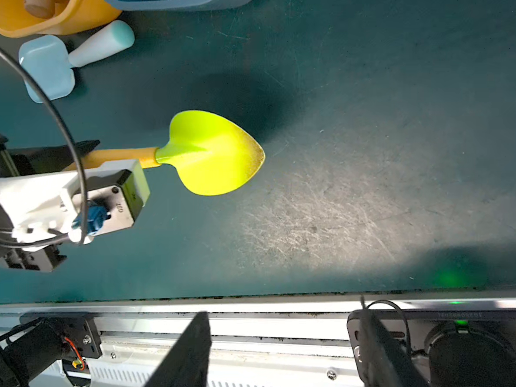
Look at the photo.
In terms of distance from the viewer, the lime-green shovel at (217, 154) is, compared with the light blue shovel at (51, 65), closer.
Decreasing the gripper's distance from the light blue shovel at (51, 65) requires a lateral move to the left.
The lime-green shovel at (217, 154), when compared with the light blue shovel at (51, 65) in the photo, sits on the right.
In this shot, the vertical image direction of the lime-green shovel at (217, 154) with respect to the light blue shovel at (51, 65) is down.
